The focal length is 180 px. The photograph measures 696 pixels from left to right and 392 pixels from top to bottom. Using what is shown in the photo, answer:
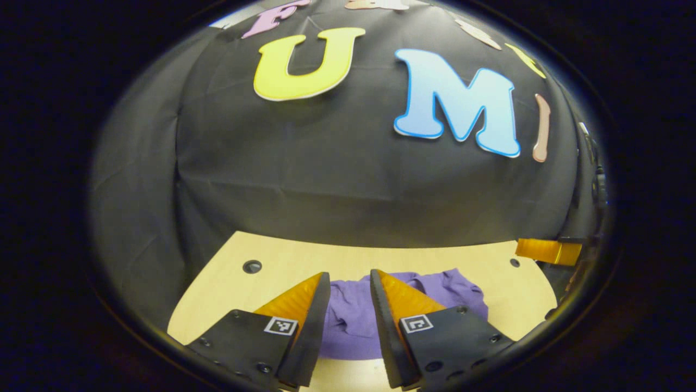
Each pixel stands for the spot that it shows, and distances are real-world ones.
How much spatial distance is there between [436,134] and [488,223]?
382 millimetres

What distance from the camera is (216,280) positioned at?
0.315 meters

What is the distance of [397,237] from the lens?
1.664 feet

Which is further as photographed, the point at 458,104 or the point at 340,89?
the point at 340,89

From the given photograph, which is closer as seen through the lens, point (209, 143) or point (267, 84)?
point (267, 84)

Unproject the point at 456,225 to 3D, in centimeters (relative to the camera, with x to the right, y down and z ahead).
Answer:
(33.3, 8.9, 45.6)

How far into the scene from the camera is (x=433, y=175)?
0.394 metres

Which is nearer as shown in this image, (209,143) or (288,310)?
(288,310)

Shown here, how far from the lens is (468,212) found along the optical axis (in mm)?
424

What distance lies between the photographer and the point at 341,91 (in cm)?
38.1

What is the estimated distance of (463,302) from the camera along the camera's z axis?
264 millimetres

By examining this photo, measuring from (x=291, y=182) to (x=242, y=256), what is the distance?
301 mm

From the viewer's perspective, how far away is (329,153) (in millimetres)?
452

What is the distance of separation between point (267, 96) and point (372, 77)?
0.314 m

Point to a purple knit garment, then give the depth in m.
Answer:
[353, 321], 0.268 m

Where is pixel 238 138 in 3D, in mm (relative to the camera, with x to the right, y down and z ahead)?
(-367, -235, 467)

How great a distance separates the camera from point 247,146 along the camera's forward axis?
1.553ft

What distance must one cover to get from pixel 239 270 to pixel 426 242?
57.0cm
